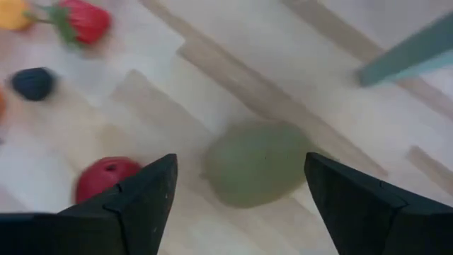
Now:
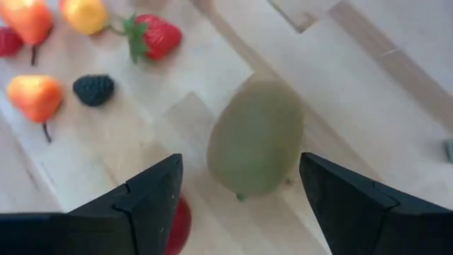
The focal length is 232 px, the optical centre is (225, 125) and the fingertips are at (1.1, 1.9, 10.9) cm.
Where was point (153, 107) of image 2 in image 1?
[98, 90]
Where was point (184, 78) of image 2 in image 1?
[122, 58]
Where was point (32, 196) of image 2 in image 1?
out of view
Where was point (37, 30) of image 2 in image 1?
out of view
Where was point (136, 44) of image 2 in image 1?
[65, 30]
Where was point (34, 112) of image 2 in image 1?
out of view
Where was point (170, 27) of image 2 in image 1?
[96, 9]
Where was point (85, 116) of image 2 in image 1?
[31, 111]
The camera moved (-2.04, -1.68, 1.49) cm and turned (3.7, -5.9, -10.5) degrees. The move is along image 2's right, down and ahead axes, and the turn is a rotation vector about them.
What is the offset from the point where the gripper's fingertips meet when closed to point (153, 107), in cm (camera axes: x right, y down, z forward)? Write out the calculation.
In image 1: (98, 90)
Lens distortion: small
Without the rotation = (98, 90) rotated by (-3.7, 5.9, 10.5) degrees = (135, 87)
Shift in y = 87 − 107 = -20 px
Pixels from centre = 87 − 125 = -38 px
Depth = (focal length × move down − pixels from centre × move ahead) ÷ shift = (232 × (-1.68) − (-38) × 1.49) ÷ (-20) = (-389.76 − (-56.62)) ÷ (-20) = -333.14 ÷ (-20) = 16.7 cm
Right of the camera = (x − centre x) × depth ÷ focal length = (153 − 225) × 16.7 ÷ 232 = -5.2 cm
Down from the camera = (y − centre y) × depth ÷ focal length = (107 − 125) × 16.7 ÷ 232 = -1.3 cm
From the fingertips = (right, down, depth) − fingertips = (-5.2, -1.3, 16.7) − (1.1, 1.9, 10.9) = (-6.3, -3.2, 5.8) cm
Between the fingers? no
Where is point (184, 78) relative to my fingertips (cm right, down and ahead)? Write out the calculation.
In image 1: (122, 58)
Lens distortion: small
Without the rotation = (122, 58) rotated by (-3.7, 5.9, 10.5) degrees = (163, 61)
Shift in x = 163 − 184 = -21 px
Pixels from centre = 163 − 225 = -62 px
Depth = (focal length × move right − pixels from centre × move ahead) ÷ shift = (232 × (-2.04) − (-62) × 1.49) ÷ (-21) = (-473.28 − (-92.38)) ÷ (-21) = -380.9 ÷ (-21) = 18.1 cm
Right of the camera = (x − centre x) × depth ÷ focal length = (184 − 225) × 18.1 ÷ 232 = -3.2 cm
Down from the camera = (y − centre y) × depth ÷ focal length = (78 − 125) × 18.1 ÷ 232 = -3.7 cm
From the fingertips = (right, down, depth) − fingertips = (-3.2, -3.7, 18.1) − (1.1, 1.9, 10.9) = (-4.3, -5.6, 7.2) cm
Between the fingers? no
